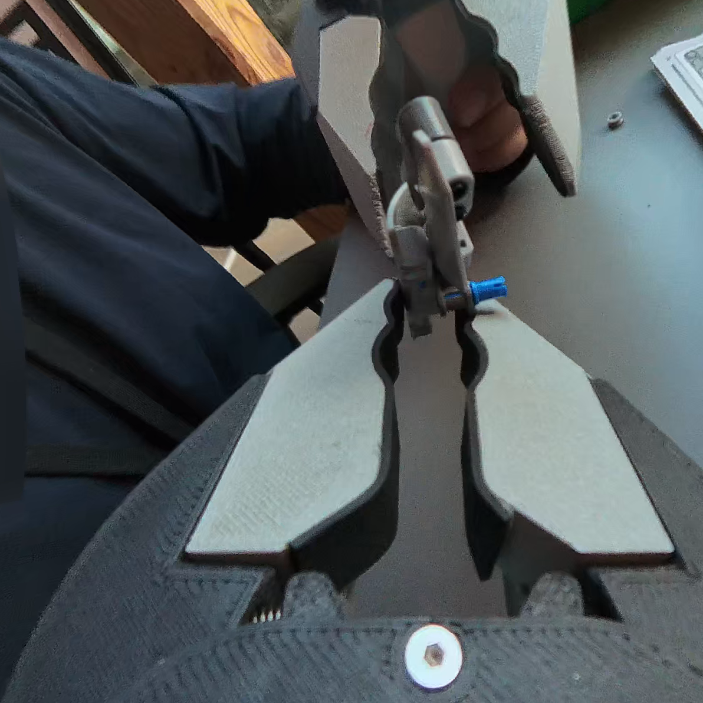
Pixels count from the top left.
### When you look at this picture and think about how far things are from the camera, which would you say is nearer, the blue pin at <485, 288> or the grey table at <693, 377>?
blue pin

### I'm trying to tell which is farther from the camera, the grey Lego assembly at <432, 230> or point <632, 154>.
point <632, 154>

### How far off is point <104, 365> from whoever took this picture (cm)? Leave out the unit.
29.1

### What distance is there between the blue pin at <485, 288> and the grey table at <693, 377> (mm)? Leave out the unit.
86

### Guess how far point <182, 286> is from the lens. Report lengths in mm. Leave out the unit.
338

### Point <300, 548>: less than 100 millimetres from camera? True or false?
True

